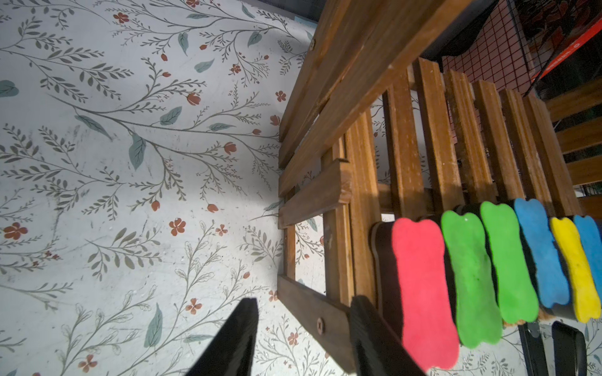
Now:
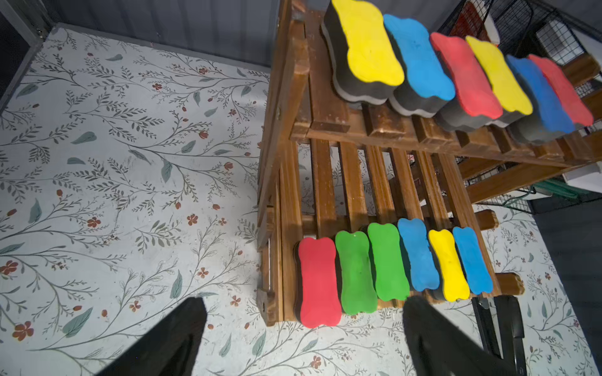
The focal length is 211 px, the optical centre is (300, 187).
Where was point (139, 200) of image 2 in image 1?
[93, 195]
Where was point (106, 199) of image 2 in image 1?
[36, 194]
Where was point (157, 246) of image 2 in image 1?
[123, 267]
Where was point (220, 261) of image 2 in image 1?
[219, 289]
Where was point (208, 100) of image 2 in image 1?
[200, 47]
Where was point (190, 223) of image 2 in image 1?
[174, 232]
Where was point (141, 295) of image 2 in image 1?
[99, 345]
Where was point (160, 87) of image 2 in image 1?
[126, 19]
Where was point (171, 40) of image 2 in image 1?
out of view
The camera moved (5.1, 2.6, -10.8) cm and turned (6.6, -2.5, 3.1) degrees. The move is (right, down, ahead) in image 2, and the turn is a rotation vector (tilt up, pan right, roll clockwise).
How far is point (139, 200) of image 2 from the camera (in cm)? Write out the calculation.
Same point in image 1: (93, 195)
Lens distortion: small
Without the rotation = (93, 195) rotated by (-6.6, 2.5, -3.1) degrees = (109, 229)
Disparity in x = 109 - 139 = -30 px
Pixels from centre = 109 - 300 = -191 px
Depth = (focal length × move right - pixels from centre × move ahead) / disparity = (211 × 5.1 - (-191) × (-10.8)) / (-30) = (1076.1 - 2062.8) / (-30) = -986.7 / (-30) = 32.9 cm
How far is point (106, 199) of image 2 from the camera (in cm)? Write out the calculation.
Same point in image 1: (36, 194)
Lens distortion: small
Without the rotation = (36, 194) rotated by (-6.6, 2.5, -3.1) degrees = (56, 231)
Disparity in x = 56 - 106 = -50 px
Pixels from centre = 56 - 300 = -244 px
Depth = (focal length × move right - pixels from centre × move ahead) / disparity = (211 × 5.1 - (-244) × (-10.8)) / (-50) = (1076.1 - 2635.2) / (-50) = -1559.1 / (-50) = 31.2 cm
